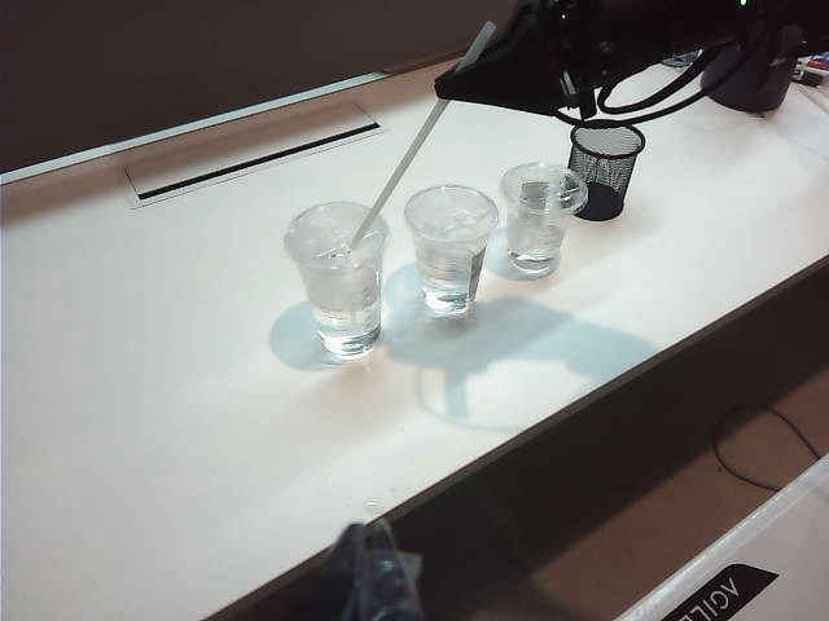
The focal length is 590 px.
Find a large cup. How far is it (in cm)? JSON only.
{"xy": [340, 273], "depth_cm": 52.1}
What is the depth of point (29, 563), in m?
0.479
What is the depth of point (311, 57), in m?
0.945
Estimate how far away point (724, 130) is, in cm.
94.2
